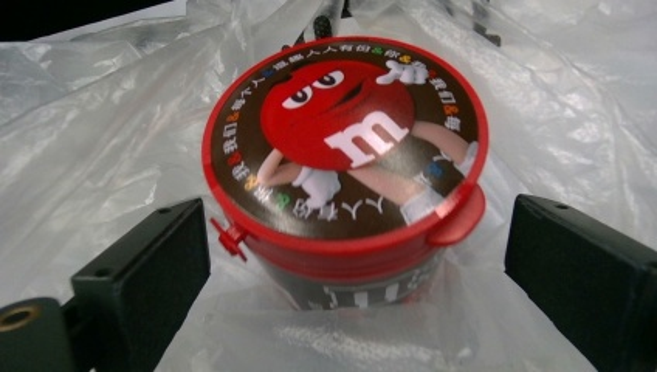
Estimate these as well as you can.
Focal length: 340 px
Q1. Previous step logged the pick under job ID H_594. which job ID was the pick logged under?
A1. H_594

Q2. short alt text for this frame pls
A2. Round M&M's container between gripper jaws

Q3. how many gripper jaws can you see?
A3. Two

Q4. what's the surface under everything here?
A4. It's covered in crinkled, translucent plastic sheeting.

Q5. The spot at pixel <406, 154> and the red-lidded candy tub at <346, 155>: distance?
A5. 0.012 meters

